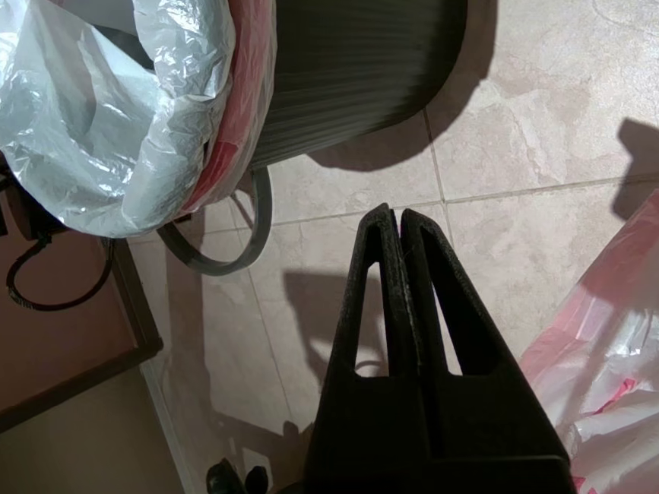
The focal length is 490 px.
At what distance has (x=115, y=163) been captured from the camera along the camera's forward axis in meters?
0.295

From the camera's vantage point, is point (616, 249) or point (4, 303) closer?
point (616, 249)

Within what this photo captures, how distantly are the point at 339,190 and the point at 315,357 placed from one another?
23.2 cm

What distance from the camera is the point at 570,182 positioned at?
0.358m

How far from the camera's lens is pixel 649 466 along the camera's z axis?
0.606ft

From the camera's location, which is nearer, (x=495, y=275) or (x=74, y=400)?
(x=495, y=275)

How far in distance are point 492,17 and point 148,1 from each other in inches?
10.87

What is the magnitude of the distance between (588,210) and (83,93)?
355mm

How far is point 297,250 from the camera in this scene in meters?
0.581

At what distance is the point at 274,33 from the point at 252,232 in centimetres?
41.7

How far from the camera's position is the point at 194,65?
18.1cm

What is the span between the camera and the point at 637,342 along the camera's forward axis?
21.5 centimetres

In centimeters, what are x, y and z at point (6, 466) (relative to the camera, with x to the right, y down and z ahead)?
(-50.5, 34.4, 79.9)

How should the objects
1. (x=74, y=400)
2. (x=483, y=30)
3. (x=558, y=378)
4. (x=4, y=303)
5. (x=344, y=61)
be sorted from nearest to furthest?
1. (x=558, y=378)
2. (x=344, y=61)
3. (x=483, y=30)
4. (x=4, y=303)
5. (x=74, y=400)

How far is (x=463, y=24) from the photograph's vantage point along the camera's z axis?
373 millimetres

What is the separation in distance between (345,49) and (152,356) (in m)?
0.792

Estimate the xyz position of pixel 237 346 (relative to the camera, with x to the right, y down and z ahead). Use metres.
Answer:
(-0.134, 0.146, 0.733)

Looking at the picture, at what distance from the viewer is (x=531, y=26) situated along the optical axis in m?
0.344

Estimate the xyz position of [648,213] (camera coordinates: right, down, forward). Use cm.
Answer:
(15.7, -1.7, 22.7)

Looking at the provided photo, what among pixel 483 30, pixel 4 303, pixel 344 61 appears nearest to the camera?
pixel 344 61

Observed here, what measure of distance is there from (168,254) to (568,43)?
637 millimetres

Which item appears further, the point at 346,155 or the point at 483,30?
the point at 346,155

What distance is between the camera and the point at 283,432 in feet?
2.380
